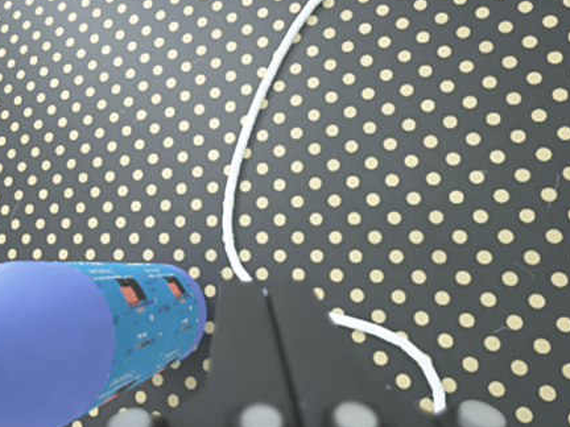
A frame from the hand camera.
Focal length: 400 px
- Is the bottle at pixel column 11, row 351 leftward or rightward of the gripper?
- Left.
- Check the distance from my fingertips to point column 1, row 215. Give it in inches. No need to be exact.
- 12in.
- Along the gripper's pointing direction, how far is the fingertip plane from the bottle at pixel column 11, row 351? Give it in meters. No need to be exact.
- 0.03m.
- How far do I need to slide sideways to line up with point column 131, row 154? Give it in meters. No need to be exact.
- Left: 0.08m.
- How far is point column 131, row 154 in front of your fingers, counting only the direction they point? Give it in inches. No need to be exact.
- 9in.
